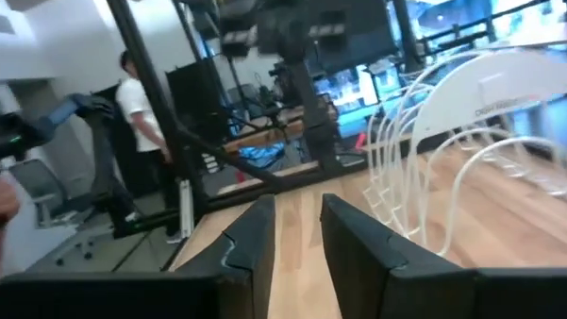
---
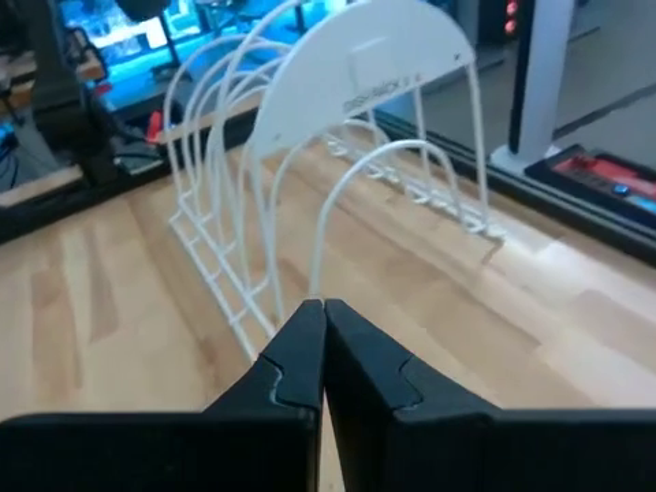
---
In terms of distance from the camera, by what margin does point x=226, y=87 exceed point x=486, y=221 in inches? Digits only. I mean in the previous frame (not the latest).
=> 110.2
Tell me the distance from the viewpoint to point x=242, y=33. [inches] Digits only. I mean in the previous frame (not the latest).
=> 17.2
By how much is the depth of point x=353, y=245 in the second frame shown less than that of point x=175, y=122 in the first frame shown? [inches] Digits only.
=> 12.7
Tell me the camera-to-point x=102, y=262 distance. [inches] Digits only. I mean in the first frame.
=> 117.8
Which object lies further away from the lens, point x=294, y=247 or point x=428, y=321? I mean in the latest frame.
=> point x=294, y=247
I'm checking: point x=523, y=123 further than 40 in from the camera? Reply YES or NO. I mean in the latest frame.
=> YES
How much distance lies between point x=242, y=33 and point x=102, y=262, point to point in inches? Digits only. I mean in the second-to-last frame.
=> 130.1
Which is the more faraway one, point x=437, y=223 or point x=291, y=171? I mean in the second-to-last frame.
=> point x=291, y=171
